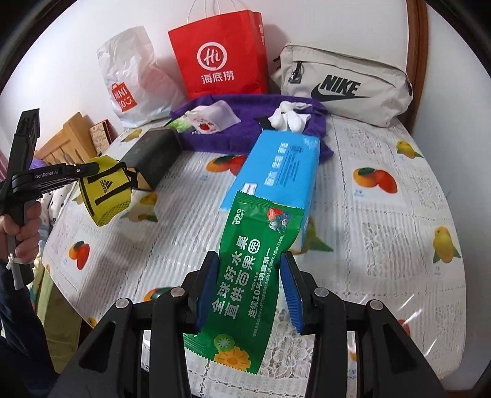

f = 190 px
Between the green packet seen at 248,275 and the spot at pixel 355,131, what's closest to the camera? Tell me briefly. Going with the green packet seen at 248,275.
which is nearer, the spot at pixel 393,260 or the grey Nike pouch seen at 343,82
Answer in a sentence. That would be the spot at pixel 393,260.
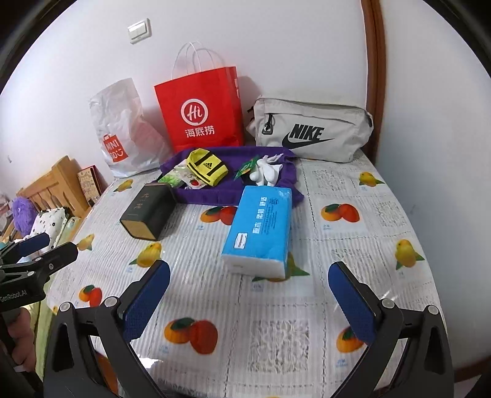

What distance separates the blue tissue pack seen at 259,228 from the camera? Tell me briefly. Roughly 274mm.
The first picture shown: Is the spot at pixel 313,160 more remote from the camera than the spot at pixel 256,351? yes
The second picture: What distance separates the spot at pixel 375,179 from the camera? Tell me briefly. Close to 425mm.
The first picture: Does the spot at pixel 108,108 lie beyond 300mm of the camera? yes
